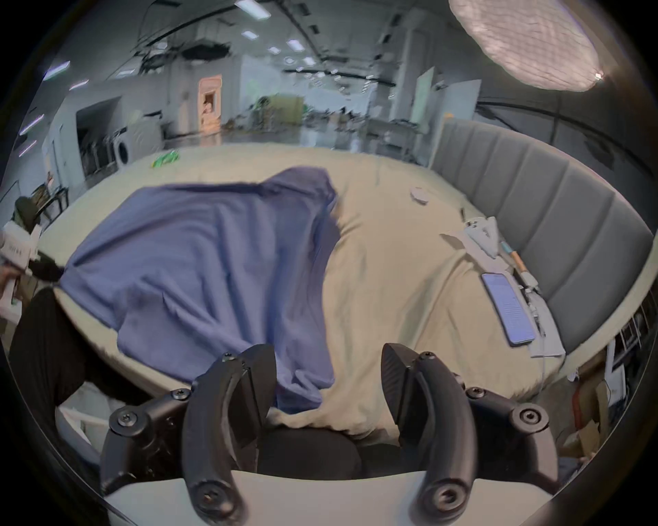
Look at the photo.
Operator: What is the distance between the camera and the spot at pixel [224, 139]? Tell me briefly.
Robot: Maybe 149.7 in.
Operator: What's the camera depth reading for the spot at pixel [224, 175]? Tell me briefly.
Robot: Roughly 19.7 in from the viewpoint.
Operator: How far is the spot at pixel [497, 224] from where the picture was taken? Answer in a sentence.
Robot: The camera is 19.0 in from the spot at pixel [497, 224].
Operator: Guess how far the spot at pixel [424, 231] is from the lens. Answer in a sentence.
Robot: Its depth is about 15.6 in.
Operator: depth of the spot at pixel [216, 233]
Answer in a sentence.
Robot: It's 11.8 in away.
